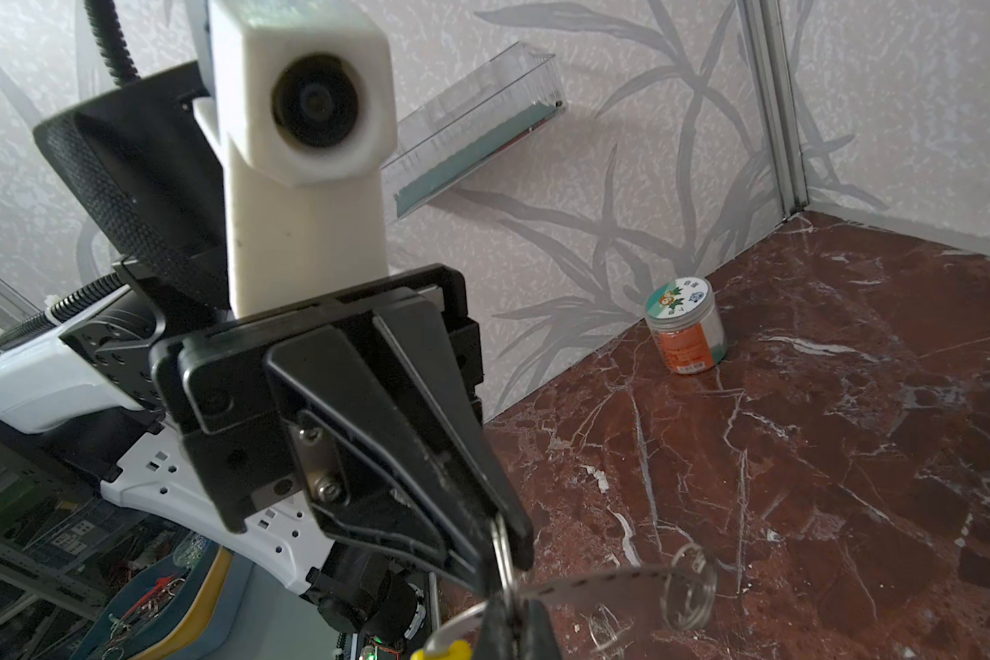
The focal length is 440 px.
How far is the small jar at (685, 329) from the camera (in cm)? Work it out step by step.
True span ≈ 11.4 cm
Edge pixels: (672, 280), (697, 372)
Span in the image = √((697 − 672)² + (372 − 280)²) = 95 px
Distance from the camera = focal length × true span ÷ span in the image = 440 × 11.4 ÷ 95 = 52.8 cm
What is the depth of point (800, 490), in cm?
40.6
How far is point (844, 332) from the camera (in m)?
0.495
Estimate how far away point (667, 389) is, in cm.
57.5
